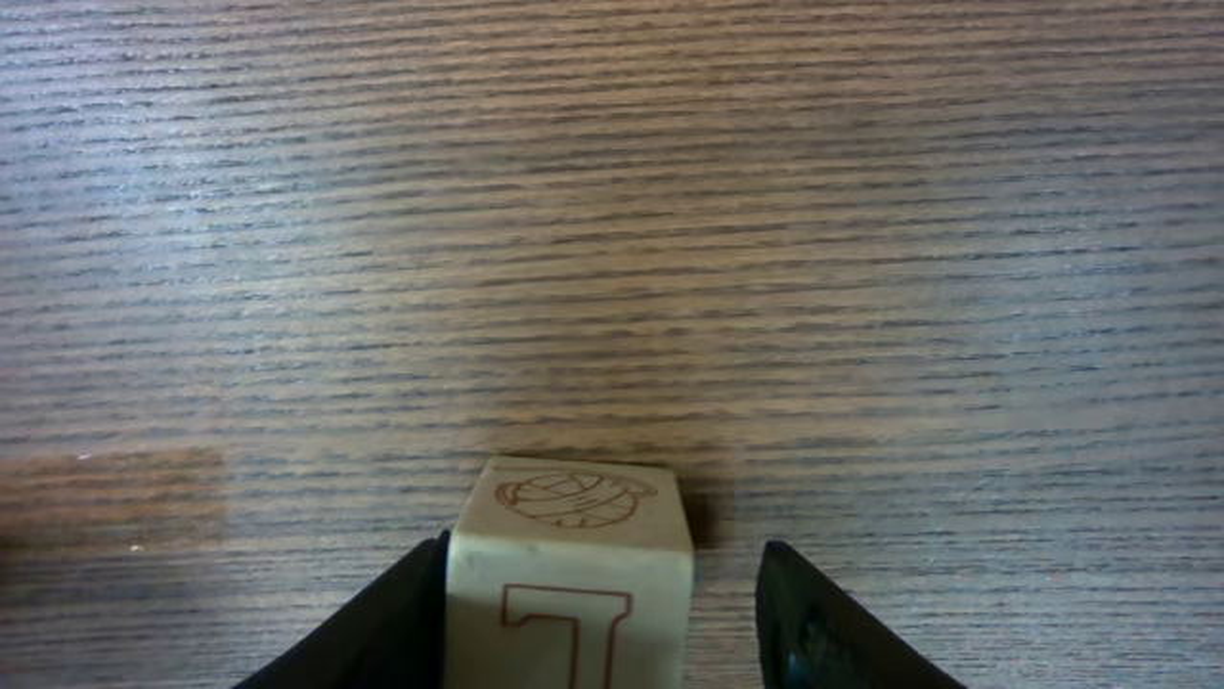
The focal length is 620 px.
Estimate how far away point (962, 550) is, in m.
0.107
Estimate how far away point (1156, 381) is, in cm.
10.1
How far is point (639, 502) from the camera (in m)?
0.091
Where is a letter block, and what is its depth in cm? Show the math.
Pixel: (570, 544)
Edges: (448, 573), (691, 573)
Span in pixels = 691 - 448 = 243 px
Physical span ~ 3.1 cm
Depth = focal length * physical span / span in pixels = 620 * 3.1 / 243 = 7.9 cm
